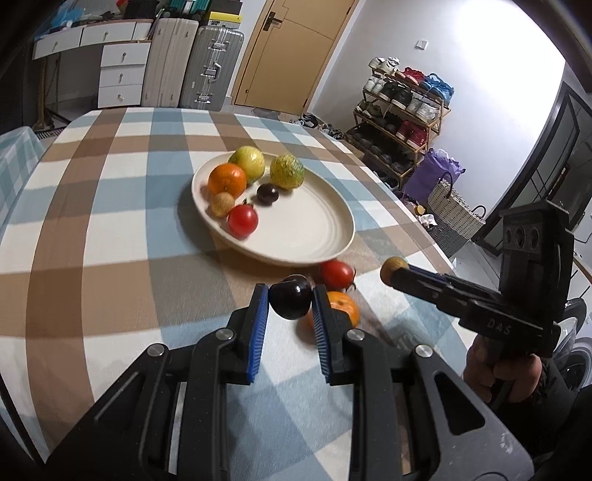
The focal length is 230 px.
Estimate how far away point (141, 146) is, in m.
0.279
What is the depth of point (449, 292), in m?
0.135
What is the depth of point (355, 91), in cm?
204.9
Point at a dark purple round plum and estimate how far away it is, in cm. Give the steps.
Pixel: (291, 302)
Opposite edges: (272, 308), (312, 288)
Apparent size = sqrt((312 - 272)^2 + (308 - 288)^2) = 45 px
Actual size: about 2.4 cm
Depth = focal length * actual size / apparent size = 230 * 2.4 / 45 = 12.3 cm
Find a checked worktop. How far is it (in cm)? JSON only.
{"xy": [111, 207], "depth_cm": 18.7}
